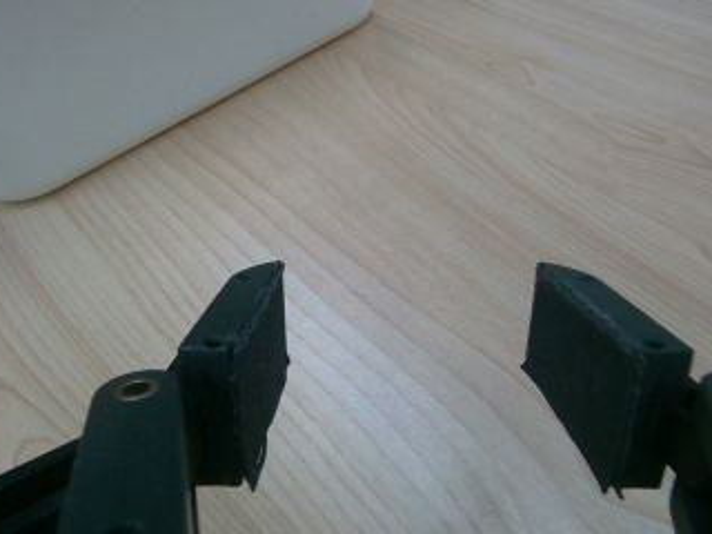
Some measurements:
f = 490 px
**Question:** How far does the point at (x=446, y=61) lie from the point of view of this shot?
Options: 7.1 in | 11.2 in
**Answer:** 11.2 in

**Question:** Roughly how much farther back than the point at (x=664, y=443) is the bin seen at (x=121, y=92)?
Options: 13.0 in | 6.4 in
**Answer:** 6.4 in

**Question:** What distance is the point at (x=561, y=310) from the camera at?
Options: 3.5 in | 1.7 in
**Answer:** 3.5 in

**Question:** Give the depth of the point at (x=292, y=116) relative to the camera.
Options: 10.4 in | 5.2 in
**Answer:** 10.4 in

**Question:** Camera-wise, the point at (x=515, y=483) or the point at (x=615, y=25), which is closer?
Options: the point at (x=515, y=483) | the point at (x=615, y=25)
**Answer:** the point at (x=515, y=483)

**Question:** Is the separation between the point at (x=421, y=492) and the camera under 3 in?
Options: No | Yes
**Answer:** No

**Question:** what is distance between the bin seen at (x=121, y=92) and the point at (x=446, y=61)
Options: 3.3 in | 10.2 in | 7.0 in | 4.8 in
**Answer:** 7.0 in

